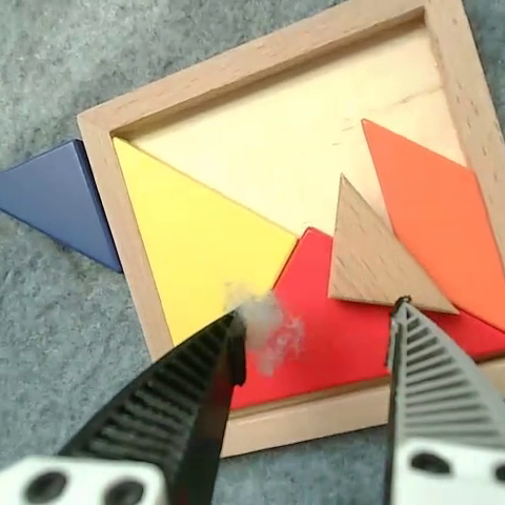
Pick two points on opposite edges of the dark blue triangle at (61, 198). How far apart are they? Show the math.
Real size ≈ 3.0 cm
Opposite edges: (43, 233), (85, 156)
Size in pixels = sqrt((85 - 43)^2 + (233 - 156)^2) = 88 px
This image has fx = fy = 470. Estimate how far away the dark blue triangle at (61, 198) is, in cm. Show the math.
Distance = focal length * real size / size in pixels = 470 * 3.0 / 88 = 16.0 cm
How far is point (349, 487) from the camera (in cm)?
15.2
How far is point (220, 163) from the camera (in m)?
0.153
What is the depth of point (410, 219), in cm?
13.7
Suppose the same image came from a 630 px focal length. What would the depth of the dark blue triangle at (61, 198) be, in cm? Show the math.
Distance = focal length * real size / size in pixels = 630 * 3.0 / 88 = 21.5 cm
